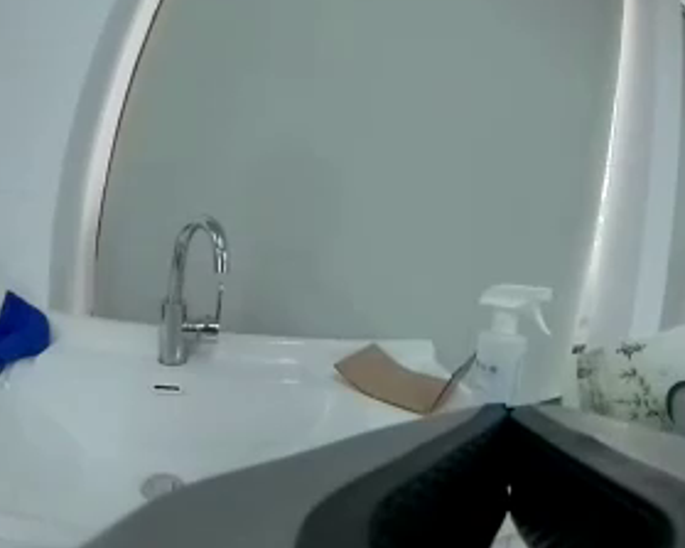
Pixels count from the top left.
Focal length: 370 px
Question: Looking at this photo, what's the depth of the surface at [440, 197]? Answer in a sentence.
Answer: The surface at [440, 197] sits about 39.5 inches away.

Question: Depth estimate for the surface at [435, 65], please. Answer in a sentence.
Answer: The camera is 36.9 inches from the surface at [435, 65].

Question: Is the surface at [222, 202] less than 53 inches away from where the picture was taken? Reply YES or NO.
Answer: YES

